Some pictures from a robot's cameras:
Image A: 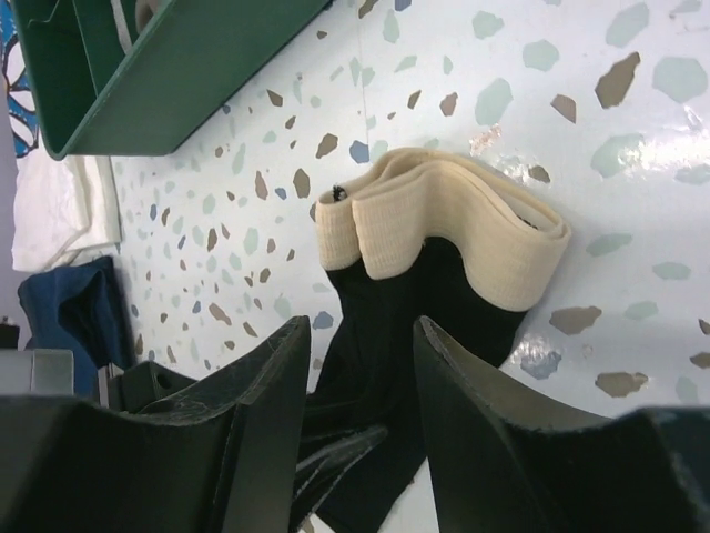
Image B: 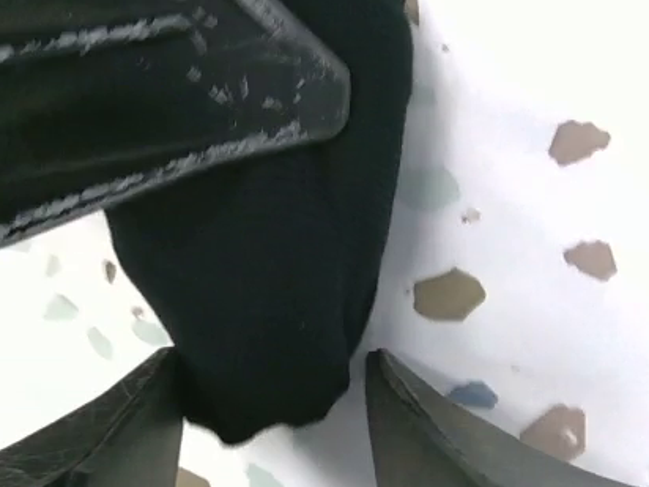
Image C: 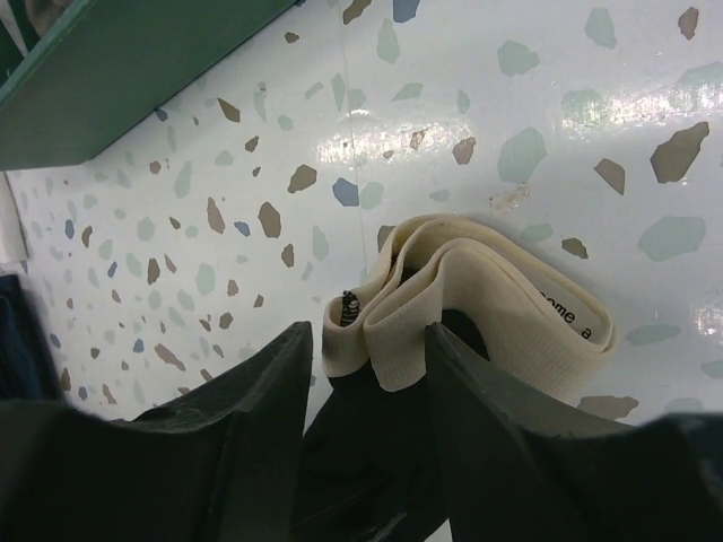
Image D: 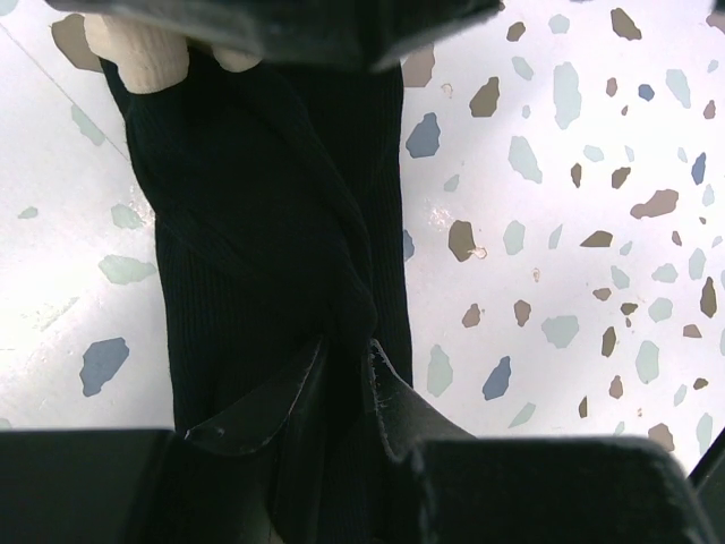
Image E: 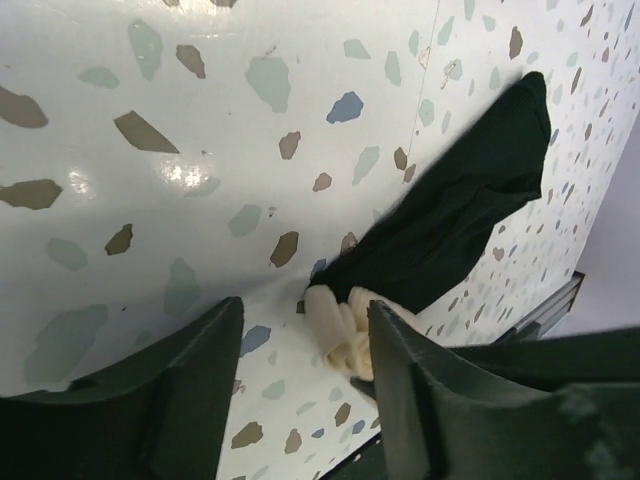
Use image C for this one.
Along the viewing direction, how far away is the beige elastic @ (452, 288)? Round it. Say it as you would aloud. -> Sixteen centimetres.
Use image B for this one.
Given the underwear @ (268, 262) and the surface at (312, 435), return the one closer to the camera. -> The underwear @ (268, 262).
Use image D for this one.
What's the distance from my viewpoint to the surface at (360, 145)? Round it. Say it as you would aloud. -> Fifteen centimetres.
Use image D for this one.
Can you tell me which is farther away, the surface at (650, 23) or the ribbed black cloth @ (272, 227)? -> The surface at (650, 23).
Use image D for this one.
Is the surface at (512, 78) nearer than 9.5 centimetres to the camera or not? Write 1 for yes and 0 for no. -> 0
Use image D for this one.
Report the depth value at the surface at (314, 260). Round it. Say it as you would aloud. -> Fourteen centimetres.
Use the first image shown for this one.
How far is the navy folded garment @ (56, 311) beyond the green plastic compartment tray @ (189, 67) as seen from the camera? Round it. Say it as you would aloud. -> Sixteen centimetres.
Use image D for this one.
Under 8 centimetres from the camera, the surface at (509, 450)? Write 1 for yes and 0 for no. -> 1
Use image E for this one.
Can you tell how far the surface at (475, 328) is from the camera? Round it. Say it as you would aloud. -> Thirty-seven centimetres.
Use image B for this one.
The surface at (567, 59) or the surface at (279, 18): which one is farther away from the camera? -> The surface at (567, 59).
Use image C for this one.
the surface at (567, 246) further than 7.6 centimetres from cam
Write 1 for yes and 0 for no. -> 1
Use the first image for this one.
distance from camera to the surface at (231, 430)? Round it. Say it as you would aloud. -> Six centimetres.
